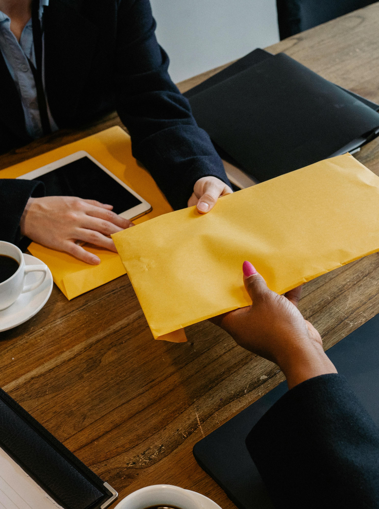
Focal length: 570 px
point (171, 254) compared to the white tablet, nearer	point (171, 254)
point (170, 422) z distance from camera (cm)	54.3
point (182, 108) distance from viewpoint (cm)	82.3
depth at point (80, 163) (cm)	82.3
